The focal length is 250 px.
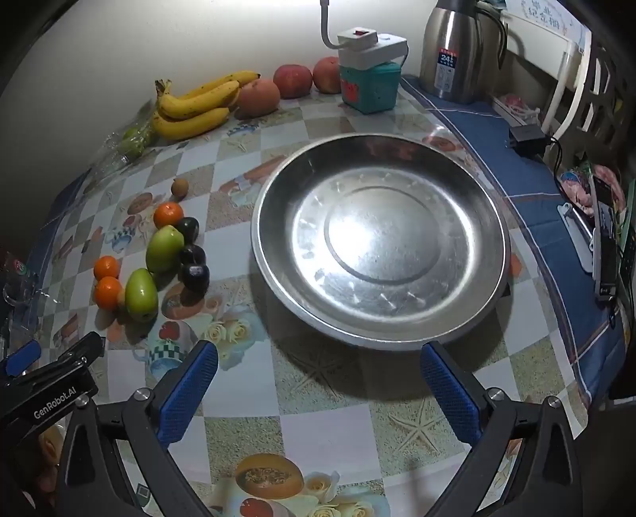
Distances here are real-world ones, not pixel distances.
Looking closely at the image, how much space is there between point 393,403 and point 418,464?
0.058m

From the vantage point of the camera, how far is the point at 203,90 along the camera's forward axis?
0.319 m

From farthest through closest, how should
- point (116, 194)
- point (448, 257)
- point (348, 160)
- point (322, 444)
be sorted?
point (116, 194), point (348, 160), point (448, 257), point (322, 444)

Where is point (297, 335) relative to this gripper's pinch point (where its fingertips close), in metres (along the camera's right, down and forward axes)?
(-0.016, 0.012, 0.058)

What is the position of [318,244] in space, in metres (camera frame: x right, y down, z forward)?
(0.002, -0.027, 0.221)

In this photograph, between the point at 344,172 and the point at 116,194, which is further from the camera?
the point at 116,194

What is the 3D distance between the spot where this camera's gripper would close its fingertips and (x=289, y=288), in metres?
0.059

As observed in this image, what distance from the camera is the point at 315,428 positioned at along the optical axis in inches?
6.03

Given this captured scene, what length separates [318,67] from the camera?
32.9 cm

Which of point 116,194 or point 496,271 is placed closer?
point 496,271

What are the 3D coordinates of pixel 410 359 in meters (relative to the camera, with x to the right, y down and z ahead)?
(0.072, 0.066, 0.170)

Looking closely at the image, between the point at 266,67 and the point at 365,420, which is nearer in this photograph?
the point at 365,420

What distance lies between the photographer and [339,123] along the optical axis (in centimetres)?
30.8

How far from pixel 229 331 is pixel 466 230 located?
24.4 cm

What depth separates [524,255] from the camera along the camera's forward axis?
194mm

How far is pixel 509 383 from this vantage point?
0.145 m

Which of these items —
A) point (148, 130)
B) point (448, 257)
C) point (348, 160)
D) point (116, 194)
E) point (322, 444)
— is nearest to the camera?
point (322, 444)

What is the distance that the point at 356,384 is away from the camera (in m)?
0.166

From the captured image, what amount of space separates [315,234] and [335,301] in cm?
6.9

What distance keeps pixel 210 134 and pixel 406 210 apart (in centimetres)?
33.5

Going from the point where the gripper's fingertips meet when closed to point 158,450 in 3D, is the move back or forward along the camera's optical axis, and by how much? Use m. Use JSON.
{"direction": "back", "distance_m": 0.090}

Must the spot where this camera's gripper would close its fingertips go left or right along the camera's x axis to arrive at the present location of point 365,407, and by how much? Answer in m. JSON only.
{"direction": "right", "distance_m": 0.035}

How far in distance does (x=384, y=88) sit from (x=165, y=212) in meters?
0.348

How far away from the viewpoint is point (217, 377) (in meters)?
0.176

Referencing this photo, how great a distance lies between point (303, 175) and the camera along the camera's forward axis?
0.241 meters

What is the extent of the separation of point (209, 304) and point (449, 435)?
23.3cm

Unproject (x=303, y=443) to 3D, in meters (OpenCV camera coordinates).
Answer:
(-0.009, 0.125, 0.148)
